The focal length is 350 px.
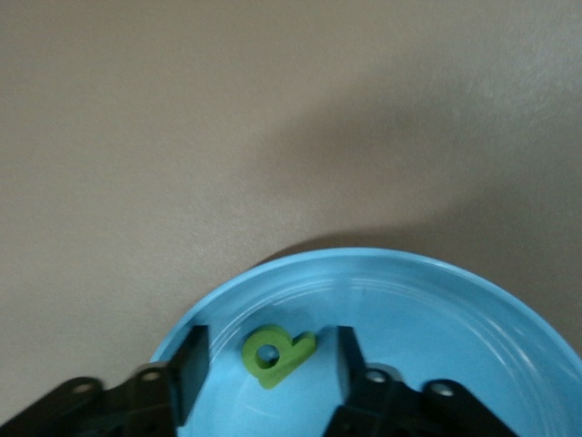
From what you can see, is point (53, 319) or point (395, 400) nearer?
point (395, 400)

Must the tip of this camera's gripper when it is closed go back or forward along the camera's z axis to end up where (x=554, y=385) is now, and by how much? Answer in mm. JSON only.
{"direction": "back", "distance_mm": 23}

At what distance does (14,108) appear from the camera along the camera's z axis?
7.10 inches

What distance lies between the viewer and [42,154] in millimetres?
180

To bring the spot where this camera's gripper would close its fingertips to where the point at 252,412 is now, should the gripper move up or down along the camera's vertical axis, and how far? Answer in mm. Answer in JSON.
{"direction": "down", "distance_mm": 31}

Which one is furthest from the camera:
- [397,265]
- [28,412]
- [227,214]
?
[227,214]

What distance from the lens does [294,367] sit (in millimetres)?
160

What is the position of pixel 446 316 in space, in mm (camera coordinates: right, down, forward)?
(67, 41, 154)

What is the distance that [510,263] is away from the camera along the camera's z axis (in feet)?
0.515

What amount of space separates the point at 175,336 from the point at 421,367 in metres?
0.111

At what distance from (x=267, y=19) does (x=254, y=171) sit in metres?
0.070

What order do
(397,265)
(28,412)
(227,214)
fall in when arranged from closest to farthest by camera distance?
(28,412)
(397,265)
(227,214)

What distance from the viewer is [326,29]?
0.159 m

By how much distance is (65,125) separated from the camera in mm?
178

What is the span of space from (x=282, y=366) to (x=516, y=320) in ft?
0.327

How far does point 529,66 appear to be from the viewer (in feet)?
0.493

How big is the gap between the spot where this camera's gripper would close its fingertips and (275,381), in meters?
0.011

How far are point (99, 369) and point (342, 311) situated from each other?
0.435 feet

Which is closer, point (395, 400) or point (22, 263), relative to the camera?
point (395, 400)

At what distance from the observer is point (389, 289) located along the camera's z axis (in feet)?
0.510

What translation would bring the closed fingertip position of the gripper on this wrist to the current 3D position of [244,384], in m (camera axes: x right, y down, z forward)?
(-0.014, 0.016, 0.005)

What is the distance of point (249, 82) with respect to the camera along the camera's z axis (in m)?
0.165

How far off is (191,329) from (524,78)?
18.0cm

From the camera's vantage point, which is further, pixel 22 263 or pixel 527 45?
pixel 22 263

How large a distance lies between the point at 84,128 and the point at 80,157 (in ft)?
0.048

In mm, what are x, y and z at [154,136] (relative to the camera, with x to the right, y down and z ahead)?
(-69, -42, 173)

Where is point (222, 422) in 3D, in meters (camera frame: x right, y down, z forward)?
(-0.035, 0.098, 0.172)
